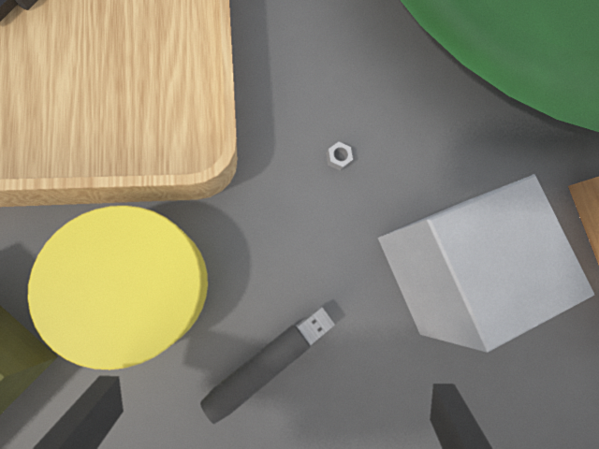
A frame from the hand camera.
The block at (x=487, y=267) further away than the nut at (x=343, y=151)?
no

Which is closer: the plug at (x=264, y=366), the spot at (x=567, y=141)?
the plug at (x=264, y=366)

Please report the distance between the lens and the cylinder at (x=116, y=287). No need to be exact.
about 4 inches

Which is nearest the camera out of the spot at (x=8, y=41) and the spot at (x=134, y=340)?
the spot at (x=134, y=340)

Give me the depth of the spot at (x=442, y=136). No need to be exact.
about 6 inches

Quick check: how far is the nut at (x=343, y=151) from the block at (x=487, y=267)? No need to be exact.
about 3 inches

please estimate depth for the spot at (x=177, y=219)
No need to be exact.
about 6 inches

